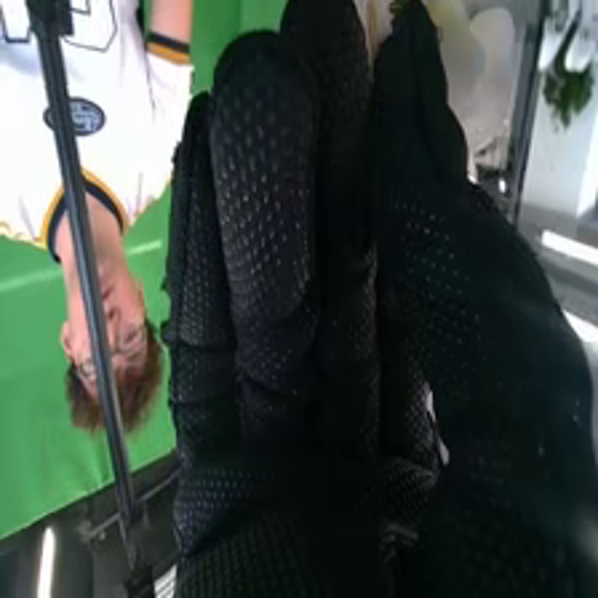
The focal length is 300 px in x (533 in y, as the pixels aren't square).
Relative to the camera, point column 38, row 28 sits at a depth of 12 inches.
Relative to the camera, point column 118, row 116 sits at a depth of 26 inches.
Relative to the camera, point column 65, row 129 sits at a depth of 13 inches.
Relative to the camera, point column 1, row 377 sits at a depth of 36 inches.
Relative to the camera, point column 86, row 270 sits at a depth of 14 inches.
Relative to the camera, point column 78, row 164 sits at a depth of 13 inches.
